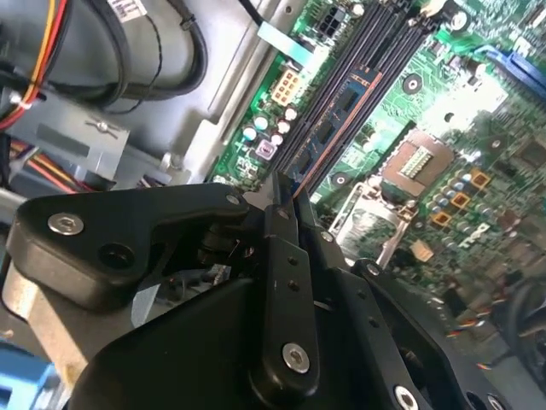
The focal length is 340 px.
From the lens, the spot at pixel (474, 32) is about 7.5 in away.
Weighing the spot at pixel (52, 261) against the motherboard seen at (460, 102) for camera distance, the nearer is the spot at pixel (52, 261).
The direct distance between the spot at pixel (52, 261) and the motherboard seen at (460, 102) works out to 9.1 in.
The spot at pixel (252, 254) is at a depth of 4.1 in.
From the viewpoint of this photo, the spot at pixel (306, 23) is 7.4 in away.
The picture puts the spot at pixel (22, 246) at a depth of 2.5 in.
